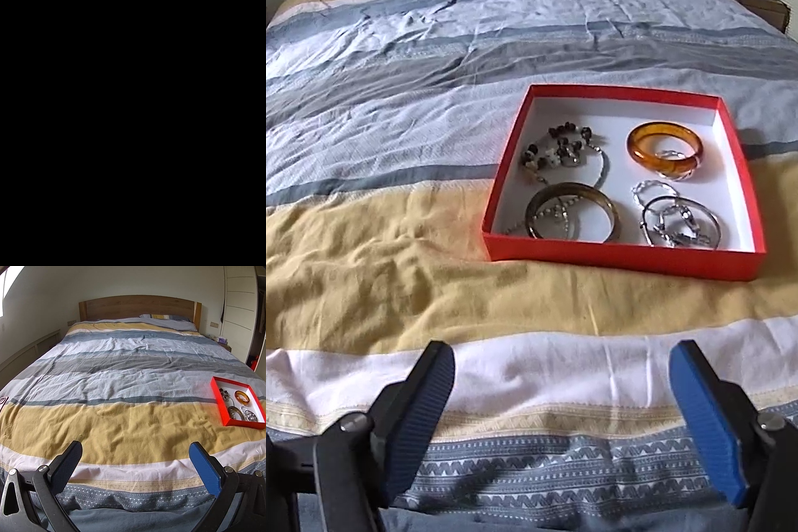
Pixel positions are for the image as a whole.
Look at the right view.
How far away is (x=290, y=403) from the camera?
0.217m

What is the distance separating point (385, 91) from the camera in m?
0.486

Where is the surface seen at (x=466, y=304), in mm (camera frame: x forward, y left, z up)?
(264, 46, -27)

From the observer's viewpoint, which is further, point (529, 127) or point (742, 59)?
point (742, 59)

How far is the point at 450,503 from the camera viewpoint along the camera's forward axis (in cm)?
18.0

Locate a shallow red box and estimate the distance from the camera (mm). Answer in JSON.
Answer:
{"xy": [621, 255], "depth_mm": 254}

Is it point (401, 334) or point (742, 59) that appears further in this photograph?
point (742, 59)

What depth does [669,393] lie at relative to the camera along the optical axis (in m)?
0.203

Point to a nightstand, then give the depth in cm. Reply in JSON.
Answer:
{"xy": [769, 11], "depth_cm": 121.2}

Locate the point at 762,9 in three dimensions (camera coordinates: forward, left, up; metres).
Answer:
(1.212, -1.046, 1.181)

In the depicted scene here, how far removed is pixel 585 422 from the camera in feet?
0.653

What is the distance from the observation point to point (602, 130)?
37.1 cm

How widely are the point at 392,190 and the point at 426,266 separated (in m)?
0.107

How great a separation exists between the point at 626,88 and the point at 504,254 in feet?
0.733

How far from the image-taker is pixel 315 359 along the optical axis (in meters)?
0.242

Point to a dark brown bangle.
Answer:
[573,212]

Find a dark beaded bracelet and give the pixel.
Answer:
(563, 150)

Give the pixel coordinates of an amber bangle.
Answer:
(664,148)

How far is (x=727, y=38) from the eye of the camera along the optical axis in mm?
560

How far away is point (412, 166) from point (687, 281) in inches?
11.05

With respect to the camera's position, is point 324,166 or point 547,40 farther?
point 547,40

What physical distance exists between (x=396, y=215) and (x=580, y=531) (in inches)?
11.04
